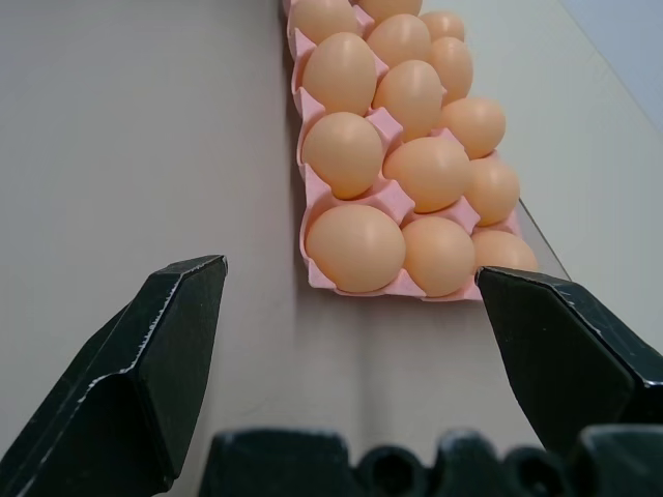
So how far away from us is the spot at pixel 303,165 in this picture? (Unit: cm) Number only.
19

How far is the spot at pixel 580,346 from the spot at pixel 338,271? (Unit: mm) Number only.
110

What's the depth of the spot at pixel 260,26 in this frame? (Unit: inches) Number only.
11

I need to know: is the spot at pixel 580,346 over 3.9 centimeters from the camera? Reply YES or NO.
YES

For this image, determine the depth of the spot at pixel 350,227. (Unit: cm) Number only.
17

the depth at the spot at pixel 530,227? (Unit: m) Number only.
0.30

